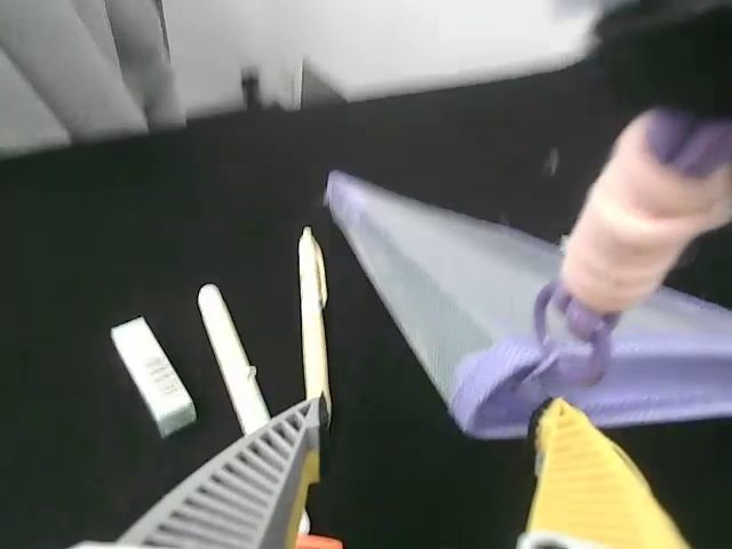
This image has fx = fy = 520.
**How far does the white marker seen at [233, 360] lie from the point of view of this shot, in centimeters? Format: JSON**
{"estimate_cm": 25.5}

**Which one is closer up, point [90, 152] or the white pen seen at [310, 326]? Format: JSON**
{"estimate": "white pen seen at [310, 326]"}

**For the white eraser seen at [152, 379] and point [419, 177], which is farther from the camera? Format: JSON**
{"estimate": "point [419, 177]"}

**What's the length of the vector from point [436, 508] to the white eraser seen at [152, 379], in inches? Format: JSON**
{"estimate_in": 5.4}

